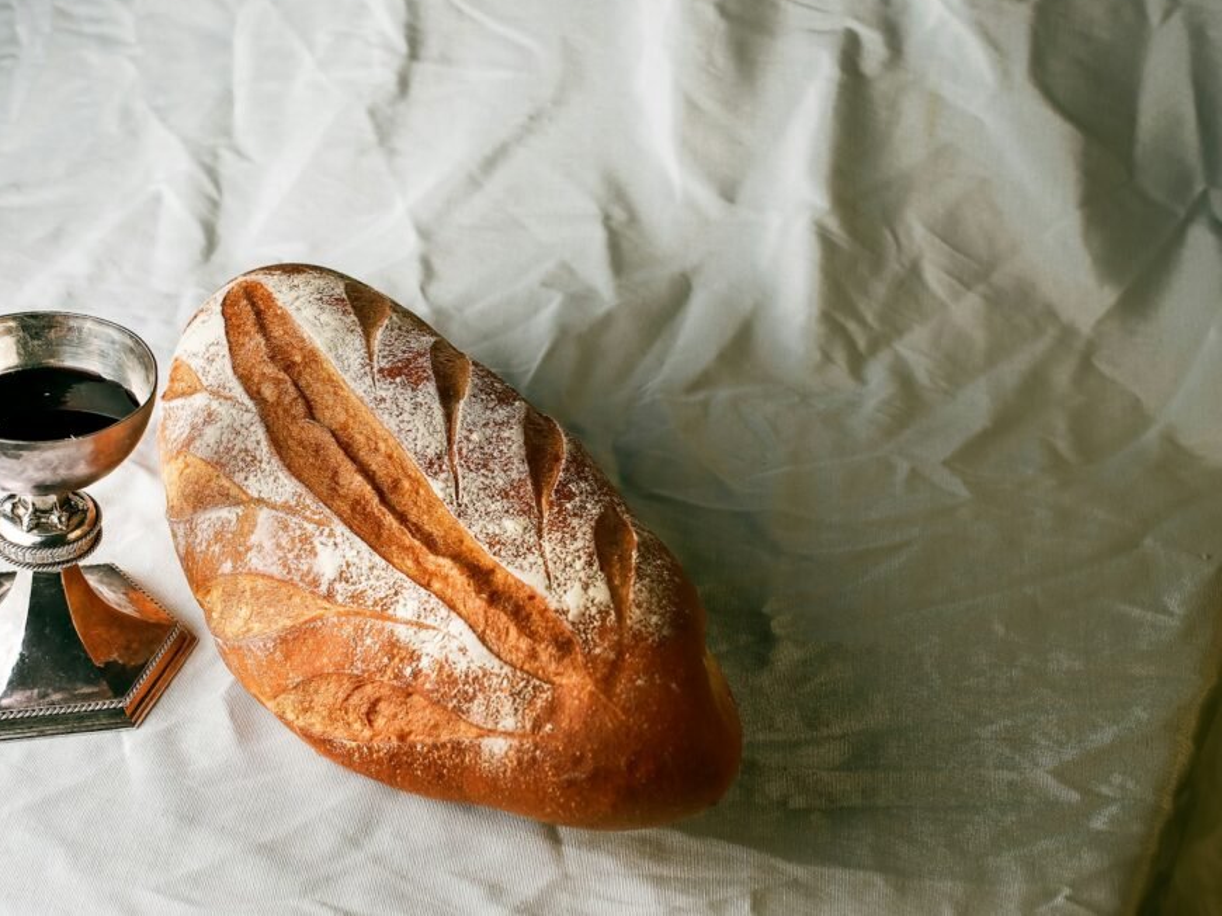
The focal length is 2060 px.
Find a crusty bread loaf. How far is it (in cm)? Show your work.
Position in the image: (431, 564)
Endpoints: (186, 335), (694, 809)
Apparent size = sqrt((694 - 186)^2 + (809 - 335)^2) = 695 px
True size: about 26.6 cm
Depth = focal length * true size / apparent size = 2060 * 26.6 / 695 = 78.8 cm
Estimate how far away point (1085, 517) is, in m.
0.95
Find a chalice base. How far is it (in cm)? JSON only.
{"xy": [55, 653], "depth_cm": 82.6}
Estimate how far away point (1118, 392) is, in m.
1.02
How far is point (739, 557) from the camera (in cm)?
92.5
